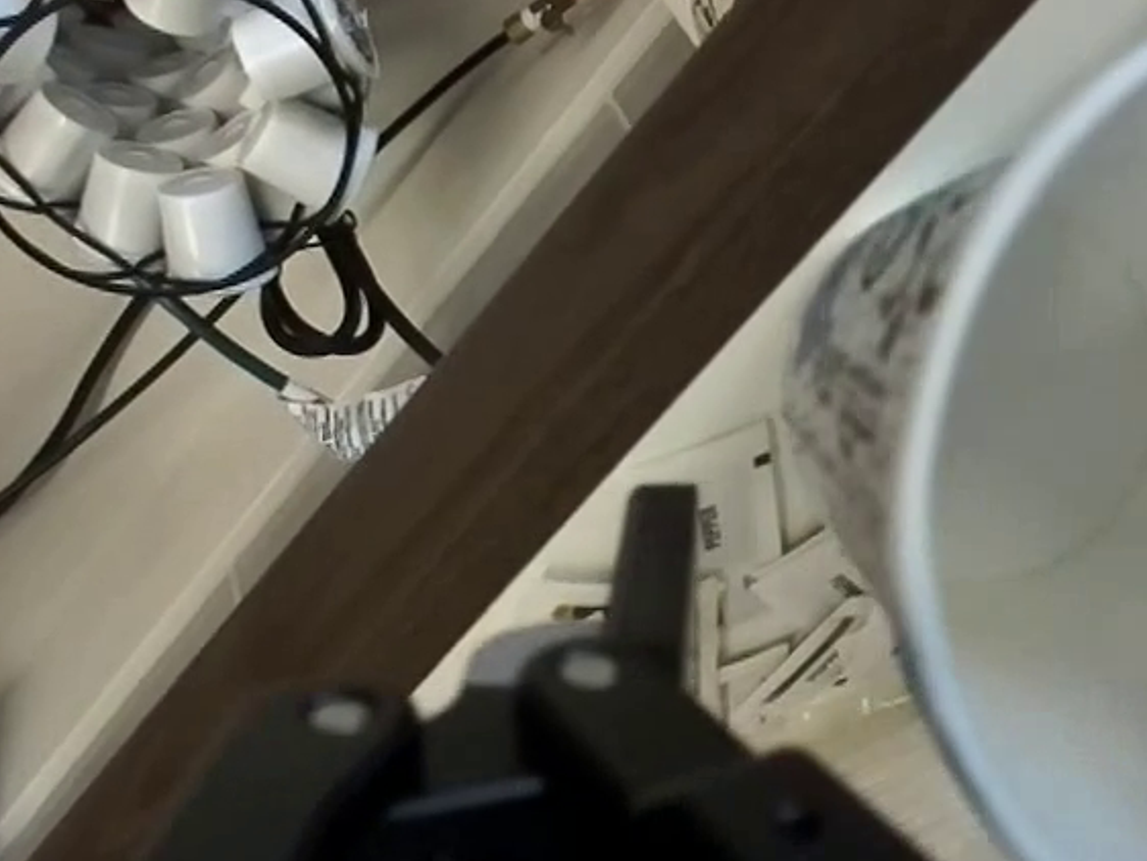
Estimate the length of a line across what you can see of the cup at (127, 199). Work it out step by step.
Real size: about 4.9 cm
Opposite edges: (110, 250), (146, 146)
Apparent size = sqrt((146 - 110)^2 + (250 - 146)^2) = 110 px
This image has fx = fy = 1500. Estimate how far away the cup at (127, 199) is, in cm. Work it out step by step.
Distance from the camera = focal length * real size / apparent size = 1500 * 4.9 / 110 = 66.8 cm
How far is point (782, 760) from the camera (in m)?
0.10
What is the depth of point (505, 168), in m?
0.88
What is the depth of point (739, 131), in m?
0.25
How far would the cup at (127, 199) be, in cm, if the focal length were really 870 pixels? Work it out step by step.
Distance from the camera = focal length * real size / apparent size = 870 * 4.9 / 110 = 38.8 cm
